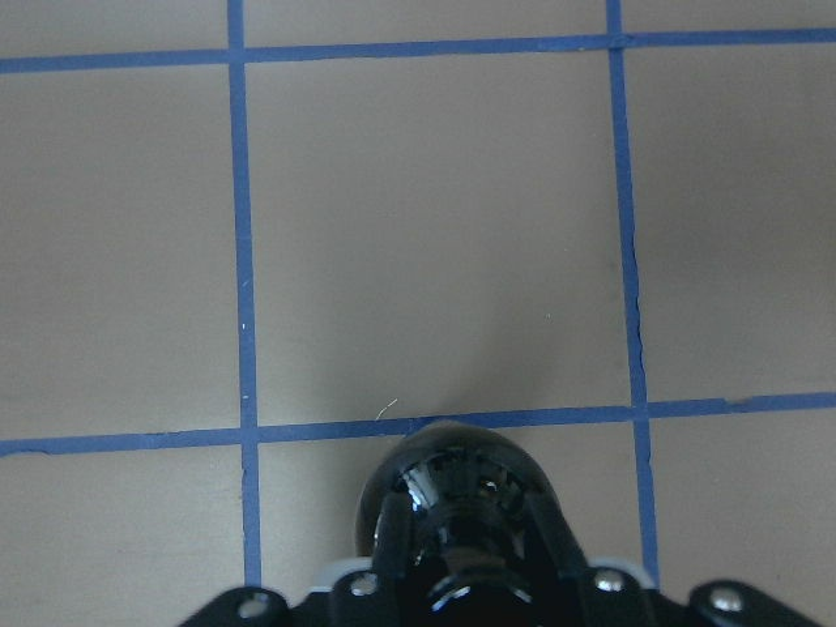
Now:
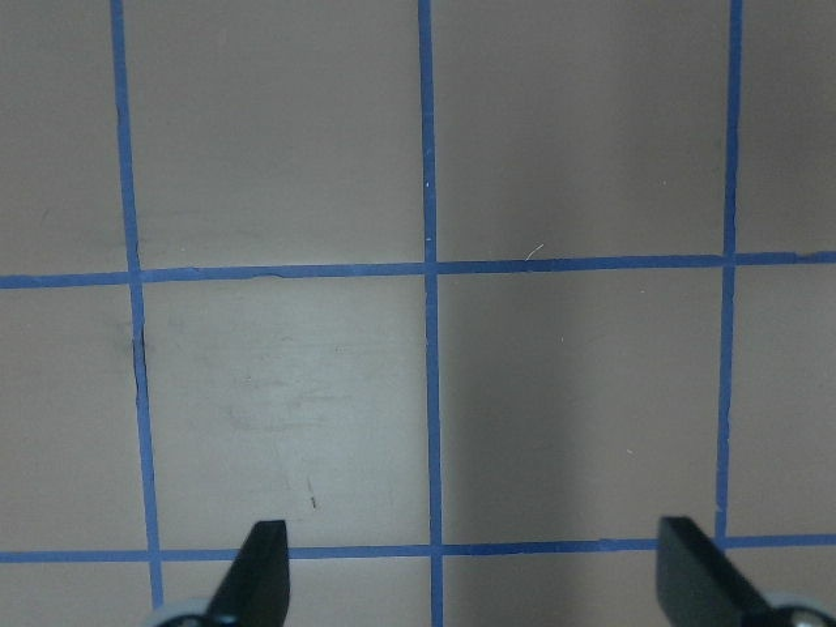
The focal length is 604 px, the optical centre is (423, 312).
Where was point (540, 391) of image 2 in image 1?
hidden
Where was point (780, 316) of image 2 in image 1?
[714, 484]
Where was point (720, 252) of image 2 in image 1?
[628, 402]
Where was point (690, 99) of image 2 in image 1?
[572, 213]
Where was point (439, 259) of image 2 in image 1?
[261, 422]
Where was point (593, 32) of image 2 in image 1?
[447, 135]
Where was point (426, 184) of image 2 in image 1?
[242, 325]
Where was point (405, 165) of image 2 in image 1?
[214, 301]
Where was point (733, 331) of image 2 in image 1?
[655, 506]
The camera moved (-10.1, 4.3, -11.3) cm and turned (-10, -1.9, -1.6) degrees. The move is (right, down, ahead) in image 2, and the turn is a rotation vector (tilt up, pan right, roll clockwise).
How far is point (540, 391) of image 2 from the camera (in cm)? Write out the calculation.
In image 1: hidden, so can't triangulate
Depth: about 50.1 cm
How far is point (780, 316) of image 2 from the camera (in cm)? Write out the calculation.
In image 1: (714, 484)
Lens distortion: small
Without the rotation = (714, 484) rotated by (10, 1.9, 1.6) degrees = (725, 384)
Parallax in y = 384 - 316 = 68 px
Pixels from centre = 384 - 312 = 72 px
Depth = (focal length * move down - pixels from centre * move ahead) / parallax = (604 * 4.3 - 72 * (-11.3)) / 68 = (2597.2 - (-813.6)) / 68 = 3410.8 / 68 = 50.2 cm
